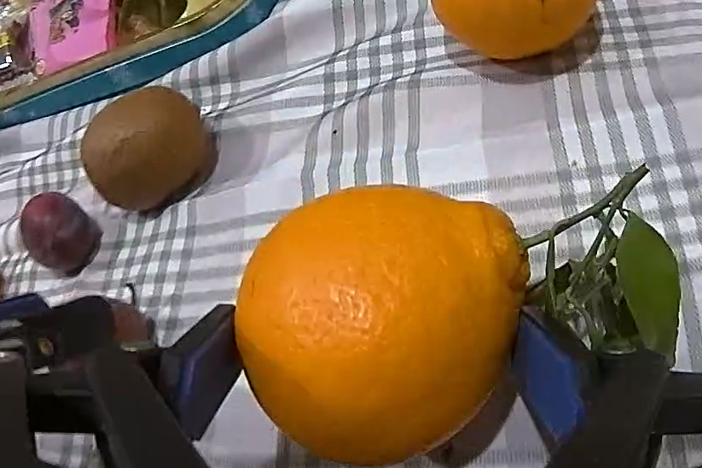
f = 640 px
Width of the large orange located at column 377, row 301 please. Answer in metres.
My estimate is 0.056m.
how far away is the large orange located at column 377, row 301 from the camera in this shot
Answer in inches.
That's 4.5in.
